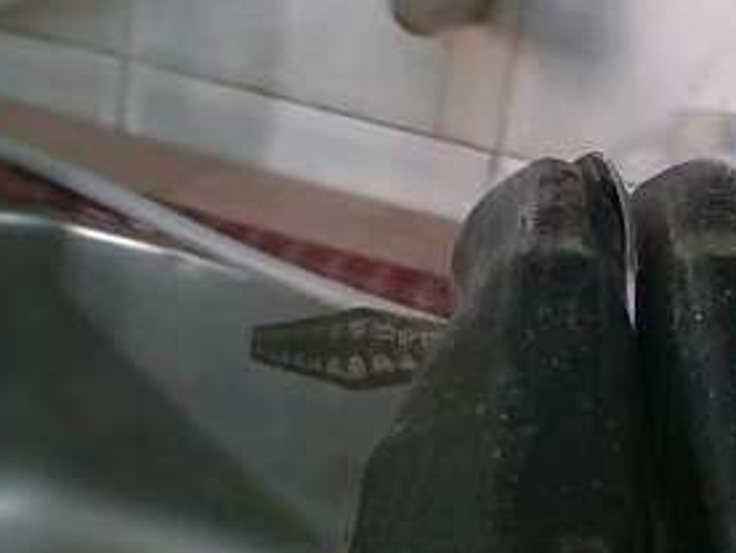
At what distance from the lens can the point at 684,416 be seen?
0.211 feet

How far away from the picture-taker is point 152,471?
49.1cm

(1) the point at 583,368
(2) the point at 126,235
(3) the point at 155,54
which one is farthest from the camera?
(3) the point at 155,54

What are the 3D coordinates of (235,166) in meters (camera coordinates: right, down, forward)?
(-0.063, -0.055, 0.527)

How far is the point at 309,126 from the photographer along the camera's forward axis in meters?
0.511

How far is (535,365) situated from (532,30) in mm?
411

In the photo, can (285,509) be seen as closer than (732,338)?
No

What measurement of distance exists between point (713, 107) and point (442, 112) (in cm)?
12.3

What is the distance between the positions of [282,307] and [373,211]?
0.080 m

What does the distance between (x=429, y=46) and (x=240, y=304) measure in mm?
141

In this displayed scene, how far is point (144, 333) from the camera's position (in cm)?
47.3

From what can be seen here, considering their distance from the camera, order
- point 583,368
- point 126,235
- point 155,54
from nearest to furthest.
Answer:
point 583,368, point 126,235, point 155,54

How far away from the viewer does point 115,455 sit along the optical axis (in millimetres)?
492

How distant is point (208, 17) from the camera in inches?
20.06

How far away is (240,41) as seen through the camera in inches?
20.01

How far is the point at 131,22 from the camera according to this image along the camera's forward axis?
0.525m

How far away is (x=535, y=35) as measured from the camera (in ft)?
1.496

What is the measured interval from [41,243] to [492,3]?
0.218 m

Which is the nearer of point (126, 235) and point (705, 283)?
point (705, 283)

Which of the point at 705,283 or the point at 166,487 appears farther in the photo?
the point at 166,487

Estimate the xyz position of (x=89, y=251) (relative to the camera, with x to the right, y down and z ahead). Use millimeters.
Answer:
(-116, -13, 470)

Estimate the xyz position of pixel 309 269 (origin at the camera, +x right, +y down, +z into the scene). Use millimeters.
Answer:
(-23, -4, 442)
